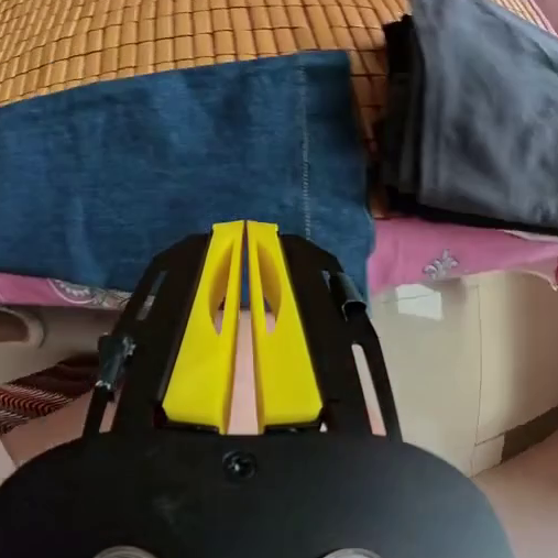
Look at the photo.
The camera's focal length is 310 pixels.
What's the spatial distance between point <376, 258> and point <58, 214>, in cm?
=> 36.3 centimeters
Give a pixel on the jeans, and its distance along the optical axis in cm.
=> <97, 168>, 29.1 centimeters
